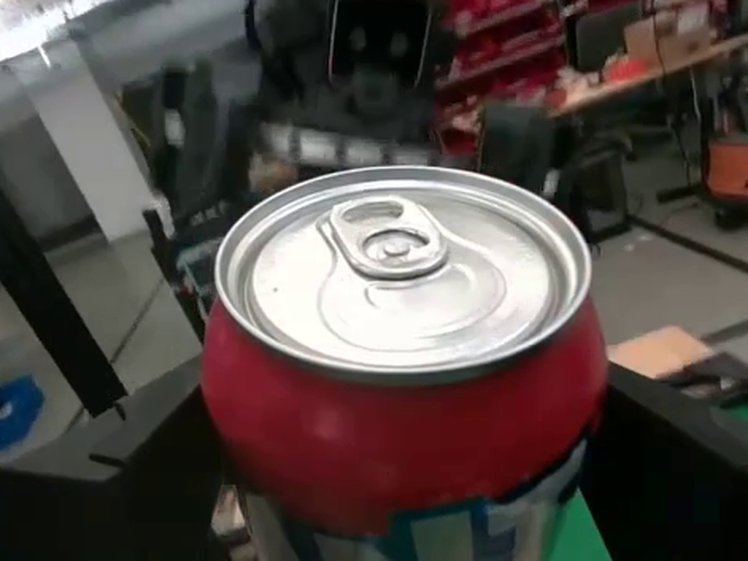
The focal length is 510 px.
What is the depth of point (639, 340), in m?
0.789
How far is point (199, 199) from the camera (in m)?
0.207
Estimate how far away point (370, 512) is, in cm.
6.8
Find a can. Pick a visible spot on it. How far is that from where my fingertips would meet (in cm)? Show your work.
Where the fingertips would meet: at (389, 364), depth: about 10.9 cm
Can: at (404, 380), depth: about 6.4 cm
Ahead = object depth - fingertip depth = 6.4 - 10.9 = -4.5 cm
Right of the fingertips: about -0.3 cm
Down from the fingertips: about -0.6 cm
Straight-line distance = sqrt(ahead^2 + right^2 + down^2) = sqrt((-4.5)^2 + (-0.3)^2 + (-0.6)^2) = 4.5 cm
